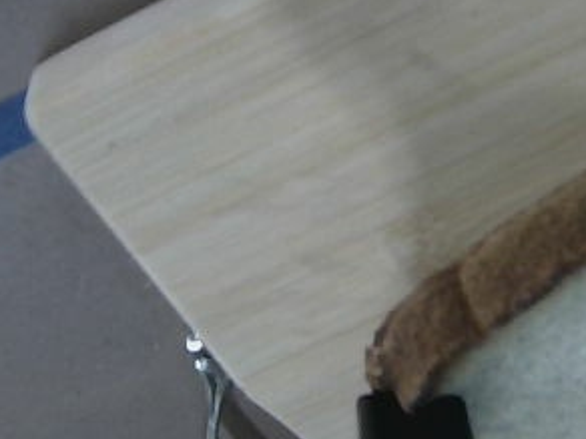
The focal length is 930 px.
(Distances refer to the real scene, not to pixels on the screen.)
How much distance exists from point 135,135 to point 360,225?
0.145 ft

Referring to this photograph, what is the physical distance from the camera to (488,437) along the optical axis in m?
0.16

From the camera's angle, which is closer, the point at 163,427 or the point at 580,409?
the point at 580,409

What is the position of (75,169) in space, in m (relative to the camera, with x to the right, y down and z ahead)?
(-0.037, -0.009, 0.159)

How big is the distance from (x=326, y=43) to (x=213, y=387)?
0.09 meters

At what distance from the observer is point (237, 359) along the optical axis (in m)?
0.19

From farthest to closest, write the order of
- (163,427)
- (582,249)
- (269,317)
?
1. (163,427)
2. (269,317)
3. (582,249)

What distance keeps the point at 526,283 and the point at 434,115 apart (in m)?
0.03

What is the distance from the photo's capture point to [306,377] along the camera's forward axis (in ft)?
0.64

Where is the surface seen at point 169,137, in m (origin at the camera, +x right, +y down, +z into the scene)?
(-0.021, -0.014, 0.157)

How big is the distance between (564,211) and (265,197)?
52 mm

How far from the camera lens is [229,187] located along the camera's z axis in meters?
0.16

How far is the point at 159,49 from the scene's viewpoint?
149 mm

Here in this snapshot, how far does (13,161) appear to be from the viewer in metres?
0.17

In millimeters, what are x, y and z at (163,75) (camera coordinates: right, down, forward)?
(-21, -24, 151)

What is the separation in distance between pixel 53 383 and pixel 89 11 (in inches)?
3.45

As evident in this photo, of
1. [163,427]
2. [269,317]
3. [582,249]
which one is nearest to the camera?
[582,249]

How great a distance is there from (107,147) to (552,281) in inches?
3.01

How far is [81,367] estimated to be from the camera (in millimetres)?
205

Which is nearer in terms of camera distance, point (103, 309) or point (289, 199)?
point (289, 199)

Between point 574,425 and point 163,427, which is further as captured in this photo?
point 163,427

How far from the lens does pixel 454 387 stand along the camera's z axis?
0.505ft

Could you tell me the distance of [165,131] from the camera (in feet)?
0.51
